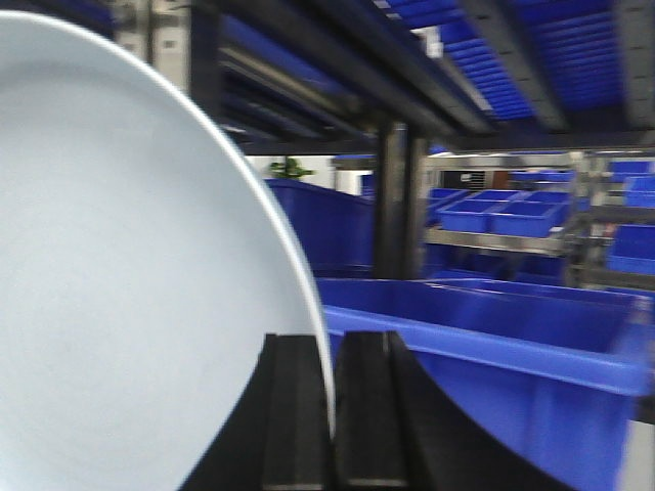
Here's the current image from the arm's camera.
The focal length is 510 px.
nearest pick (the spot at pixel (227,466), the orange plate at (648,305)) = Not found
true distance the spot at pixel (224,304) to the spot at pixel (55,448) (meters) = 0.08
